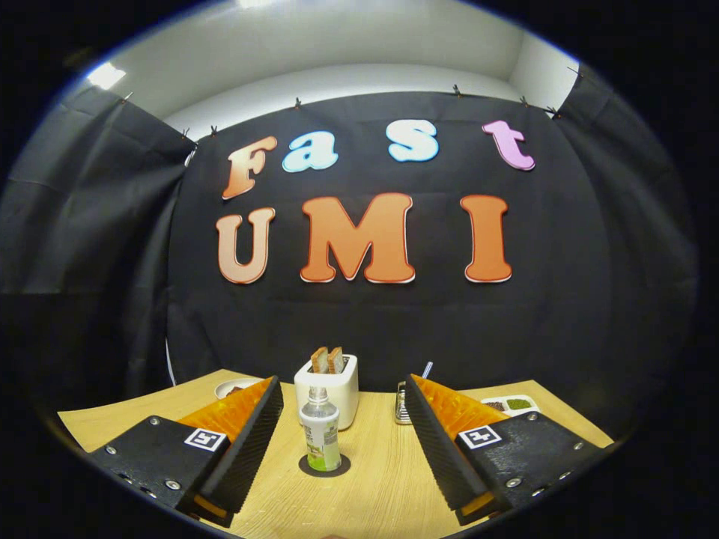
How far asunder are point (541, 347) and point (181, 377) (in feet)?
4.952

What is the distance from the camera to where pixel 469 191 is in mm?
672

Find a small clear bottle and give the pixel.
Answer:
(320,433)

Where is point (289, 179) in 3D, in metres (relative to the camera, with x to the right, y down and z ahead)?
(-0.252, -0.385, 0.826)

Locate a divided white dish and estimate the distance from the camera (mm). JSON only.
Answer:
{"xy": [511, 405], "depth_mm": 429}

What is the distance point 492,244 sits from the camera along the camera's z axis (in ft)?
2.090

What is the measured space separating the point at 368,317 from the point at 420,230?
1.047 feet

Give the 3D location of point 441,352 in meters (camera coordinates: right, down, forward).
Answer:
(0.234, 0.264, 0.630)

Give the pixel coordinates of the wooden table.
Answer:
(383, 486)

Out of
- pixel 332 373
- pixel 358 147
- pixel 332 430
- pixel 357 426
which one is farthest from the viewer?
pixel 358 147

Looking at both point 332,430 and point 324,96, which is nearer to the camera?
point 332,430

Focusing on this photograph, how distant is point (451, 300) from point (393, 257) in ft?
0.703

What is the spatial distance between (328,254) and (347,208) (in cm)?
17.6

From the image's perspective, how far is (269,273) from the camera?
30.81 inches

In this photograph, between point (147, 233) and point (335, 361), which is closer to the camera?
point (335, 361)

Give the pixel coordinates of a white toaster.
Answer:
(330, 385)

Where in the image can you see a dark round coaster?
(333,473)

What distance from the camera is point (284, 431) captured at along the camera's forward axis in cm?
37.4

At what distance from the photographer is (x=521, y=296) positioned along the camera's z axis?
1.971 feet

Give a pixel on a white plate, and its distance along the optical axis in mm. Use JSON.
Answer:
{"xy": [229, 385], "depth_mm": 534}

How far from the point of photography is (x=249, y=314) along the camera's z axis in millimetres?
798

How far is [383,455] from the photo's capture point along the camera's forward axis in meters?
0.309

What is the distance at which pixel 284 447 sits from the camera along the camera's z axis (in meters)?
0.317
